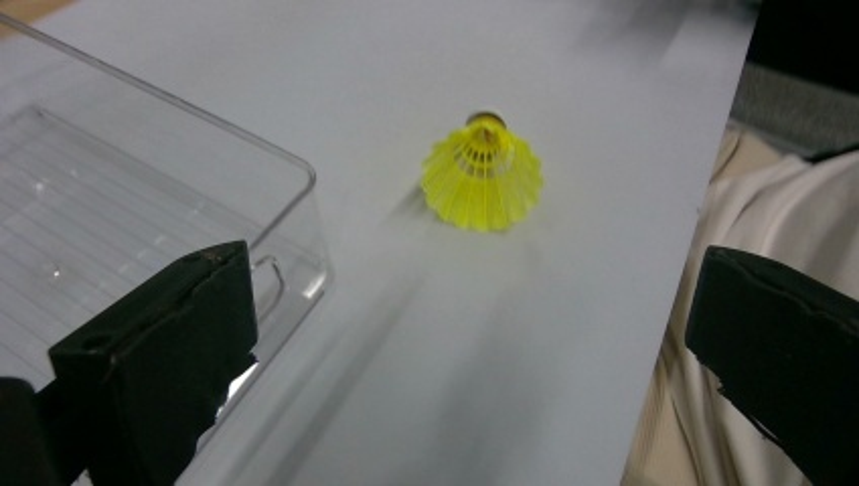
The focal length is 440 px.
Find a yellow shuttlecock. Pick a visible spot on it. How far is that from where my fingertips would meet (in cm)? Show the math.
Where the fingertips would meet: pixel (469, 268), depth ~ 11.2 cm
Yellow shuttlecock: pixel (481, 183), depth ~ 25.6 cm
Ahead = object depth - fingertip depth = 25.6 - 11.2 = 14.4 cm
Right of the fingertips ~ 2.1 cm
Down from the fingertips ~ -4.1 cm
Straight-line distance = sqrt(ahead**2 + right**2 + down**2) = sqrt(14.4**2 + 2.1**2 + (-4.1)**2) = 15.1 cm
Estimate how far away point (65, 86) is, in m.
0.297
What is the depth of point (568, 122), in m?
0.307
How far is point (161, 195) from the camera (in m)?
0.253
